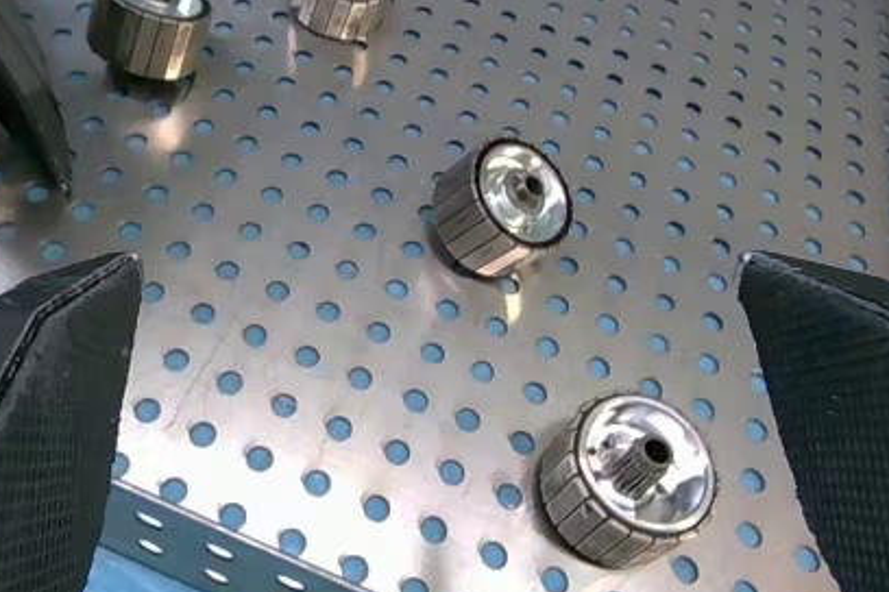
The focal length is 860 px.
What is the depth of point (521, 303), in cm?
25.0
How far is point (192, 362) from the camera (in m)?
0.221
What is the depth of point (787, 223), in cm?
28.7
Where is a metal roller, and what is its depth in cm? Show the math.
Pixel: (628, 482)
Endpoints: (565, 543), (687, 421)
Apparent size = √((687 − 565)² + (543 − 421)²) = 173 px
Real size ≈ 4.2 cm
Depth = focal length × real size / apparent size = 860 × 4.2 / 173 = 20.9 cm
